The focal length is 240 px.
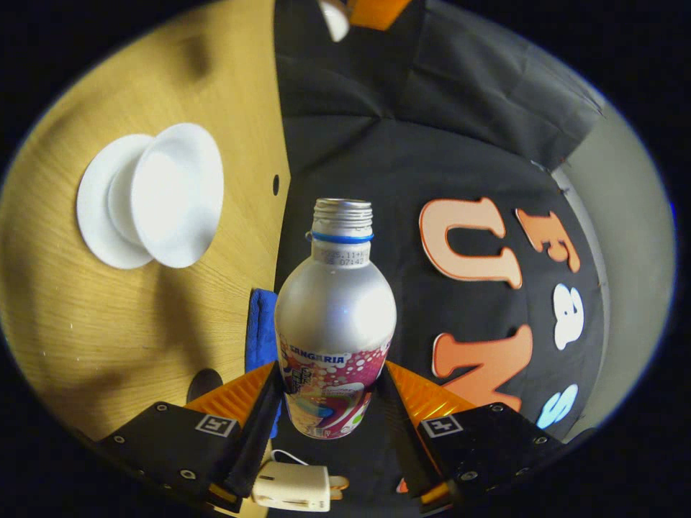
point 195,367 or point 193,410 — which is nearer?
point 193,410

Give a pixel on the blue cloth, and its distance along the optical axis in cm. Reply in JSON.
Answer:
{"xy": [260, 327], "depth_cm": 35.2}

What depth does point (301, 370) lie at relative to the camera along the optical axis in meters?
0.098

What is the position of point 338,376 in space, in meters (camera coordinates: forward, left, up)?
(0.096, 0.002, -0.063)

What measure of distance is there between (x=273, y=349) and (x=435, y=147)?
2.786ft

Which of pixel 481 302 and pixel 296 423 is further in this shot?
pixel 481 302

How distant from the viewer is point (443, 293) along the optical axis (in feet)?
1.685

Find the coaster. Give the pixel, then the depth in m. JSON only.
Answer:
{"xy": [203, 383], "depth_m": 0.173}

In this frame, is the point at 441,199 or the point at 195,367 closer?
the point at 195,367

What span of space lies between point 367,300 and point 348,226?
0.117 feet

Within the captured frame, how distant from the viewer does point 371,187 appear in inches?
24.97

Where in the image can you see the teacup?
[175,194]

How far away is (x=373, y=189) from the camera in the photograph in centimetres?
63.2

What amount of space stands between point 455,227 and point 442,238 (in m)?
0.068

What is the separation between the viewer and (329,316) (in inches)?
3.54

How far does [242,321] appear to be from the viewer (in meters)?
0.322

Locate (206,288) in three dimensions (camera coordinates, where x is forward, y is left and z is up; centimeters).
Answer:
(22.3, 15.5, -3.7)

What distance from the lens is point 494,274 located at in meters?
0.532

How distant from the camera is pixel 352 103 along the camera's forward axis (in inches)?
22.39

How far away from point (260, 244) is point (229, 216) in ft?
0.498

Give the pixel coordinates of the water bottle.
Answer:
[334,324]
